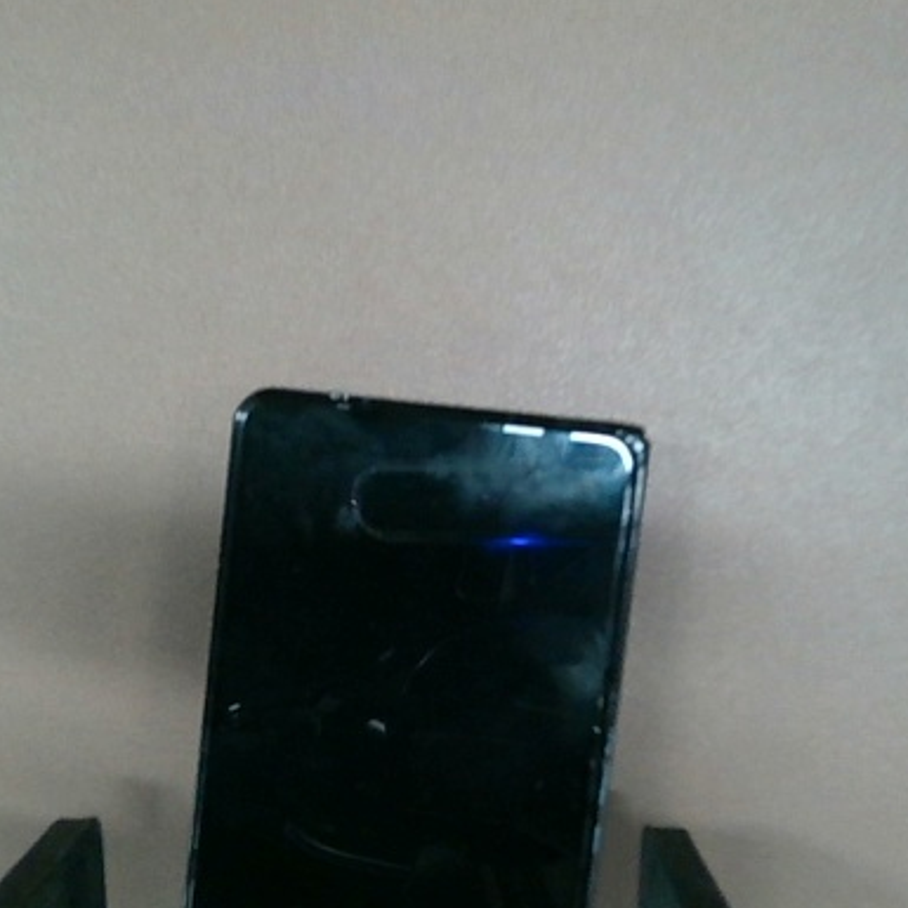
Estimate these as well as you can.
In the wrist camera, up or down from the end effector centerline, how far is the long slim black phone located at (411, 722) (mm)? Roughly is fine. up by 30 mm
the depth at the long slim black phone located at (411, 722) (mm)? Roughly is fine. 139 mm
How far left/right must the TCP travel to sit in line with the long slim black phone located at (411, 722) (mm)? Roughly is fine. right by 6 mm
